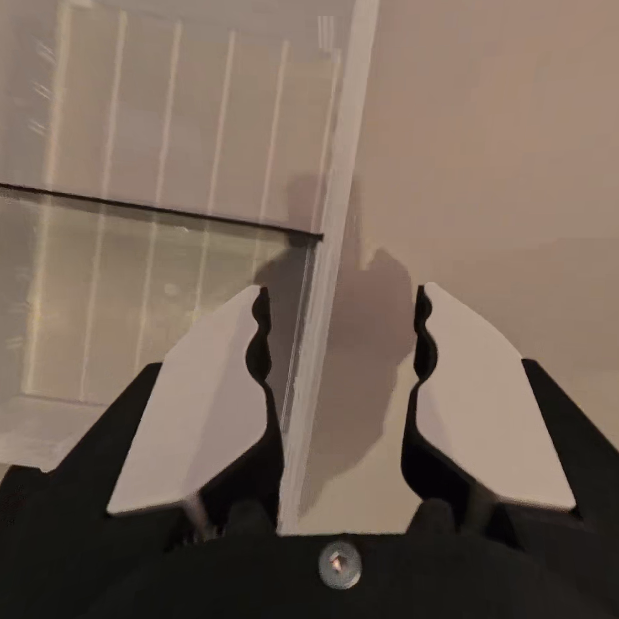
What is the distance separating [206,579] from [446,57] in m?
0.292

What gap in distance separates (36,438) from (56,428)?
0.040 feet

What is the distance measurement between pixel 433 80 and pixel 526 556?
26.9 centimetres

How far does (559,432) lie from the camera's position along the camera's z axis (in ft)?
0.225

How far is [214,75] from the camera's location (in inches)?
9.64

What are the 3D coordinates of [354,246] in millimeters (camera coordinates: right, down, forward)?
(32, -43, 247)

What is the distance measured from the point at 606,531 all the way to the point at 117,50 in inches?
12.87

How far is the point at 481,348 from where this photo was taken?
0.092m

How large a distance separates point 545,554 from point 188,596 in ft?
0.166

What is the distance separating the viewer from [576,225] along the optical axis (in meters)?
0.234

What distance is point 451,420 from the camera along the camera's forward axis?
74mm

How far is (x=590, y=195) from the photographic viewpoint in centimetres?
23.2

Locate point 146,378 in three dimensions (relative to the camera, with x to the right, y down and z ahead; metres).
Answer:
(-0.038, 0.016, 0.092)

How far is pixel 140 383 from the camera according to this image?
0.295 feet

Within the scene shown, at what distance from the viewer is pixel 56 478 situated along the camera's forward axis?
7.0 cm

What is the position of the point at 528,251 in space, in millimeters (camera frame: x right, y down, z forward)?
(152, -41, 238)

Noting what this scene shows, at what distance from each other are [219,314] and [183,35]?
22.6 centimetres

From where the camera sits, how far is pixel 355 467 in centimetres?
26.0
